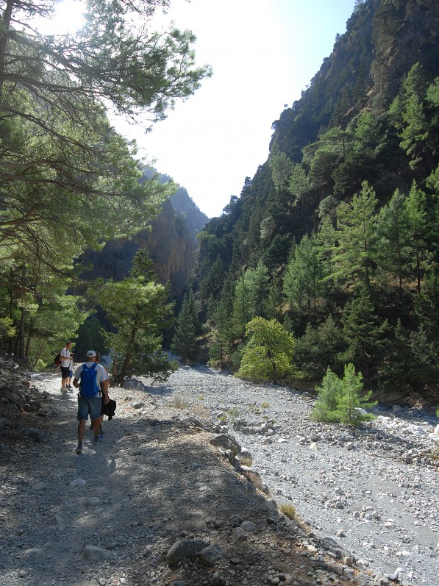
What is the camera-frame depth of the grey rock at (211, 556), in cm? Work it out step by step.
Edges: (201, 562), (220, 546)
True size parallel to the image plane ≈ 20.6 cm
Size in the image = sqrt((220 - 201)^2 + (562 - 546)^2) = 25 px
Focal length ≈ 400 px
Distance = focal length * true size / size in the image = 400 * 20.6 / 25 = 329.6 cm
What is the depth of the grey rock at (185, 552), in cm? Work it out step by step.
Edges: (167, 561), (209, 543)
True size parallel to the image plane ≈ 39.8 cm
Size in the image = sqrt((209 - 167)^2 + (561 - 543)^2) = 46 px
Distance = focal length * true size / size in the image = 400 * 39.8 / 46 = 346.1 cm
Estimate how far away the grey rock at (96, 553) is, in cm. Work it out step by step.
Edges: (83, 551), (109, 555)
True size parallel to the image plane ≈ 24.6 cm
Size in the image = sqrt((109 - 83)^2 + (555 - 551)^2) = 26 px
Distance = focal length * true size / size in the image = 400 * 24.6 / 26 = 378.5 cm
